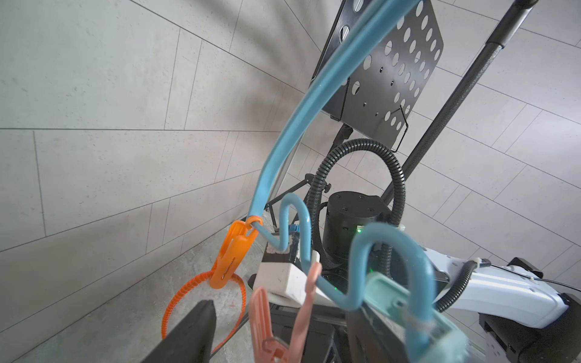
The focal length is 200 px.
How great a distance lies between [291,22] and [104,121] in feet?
1.30

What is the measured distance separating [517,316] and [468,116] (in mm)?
533

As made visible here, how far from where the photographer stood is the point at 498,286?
0.27 metres

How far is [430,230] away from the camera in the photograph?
710 mm

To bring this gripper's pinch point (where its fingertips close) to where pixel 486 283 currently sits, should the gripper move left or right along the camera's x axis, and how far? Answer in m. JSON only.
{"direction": "right", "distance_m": 0.275}

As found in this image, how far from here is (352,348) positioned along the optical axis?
0.09 metres

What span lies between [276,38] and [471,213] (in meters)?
0.76

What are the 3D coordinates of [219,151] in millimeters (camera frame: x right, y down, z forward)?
(-142, -81, 456)

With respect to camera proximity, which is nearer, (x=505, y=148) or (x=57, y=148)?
(x=57, y=148)

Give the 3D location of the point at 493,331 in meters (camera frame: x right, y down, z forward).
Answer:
(0.359, 0.224, 0.343)

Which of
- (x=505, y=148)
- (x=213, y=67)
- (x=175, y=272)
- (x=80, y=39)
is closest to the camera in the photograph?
(x=80, y=39)

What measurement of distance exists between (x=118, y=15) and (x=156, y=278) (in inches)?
17.55

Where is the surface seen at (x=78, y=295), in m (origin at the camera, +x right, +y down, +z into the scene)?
(-0.327, 0.158, 0.324)

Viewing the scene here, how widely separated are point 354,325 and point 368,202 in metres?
0.17

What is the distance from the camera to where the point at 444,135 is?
63.0 centimetres

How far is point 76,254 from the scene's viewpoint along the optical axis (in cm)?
29.1

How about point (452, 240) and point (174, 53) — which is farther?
point (452, 240)

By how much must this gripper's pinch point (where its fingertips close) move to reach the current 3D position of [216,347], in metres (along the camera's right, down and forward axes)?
(-0.126, 0.233, 0.294)

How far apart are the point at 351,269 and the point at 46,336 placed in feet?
1.59

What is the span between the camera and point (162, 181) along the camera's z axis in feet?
1.18

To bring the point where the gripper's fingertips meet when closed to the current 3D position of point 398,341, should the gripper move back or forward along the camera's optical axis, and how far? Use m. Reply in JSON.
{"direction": "back", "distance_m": 0.030}

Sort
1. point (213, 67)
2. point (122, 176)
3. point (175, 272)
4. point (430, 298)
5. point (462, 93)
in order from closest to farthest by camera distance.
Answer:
1. point (430, 298)
2. point (462, 93)
3. point (122, 176)
4. point (213, 67)
5. point (175, 272)

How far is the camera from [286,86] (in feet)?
1.82

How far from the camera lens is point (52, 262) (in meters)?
0.27

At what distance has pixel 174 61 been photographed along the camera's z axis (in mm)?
269

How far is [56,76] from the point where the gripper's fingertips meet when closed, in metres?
0.27
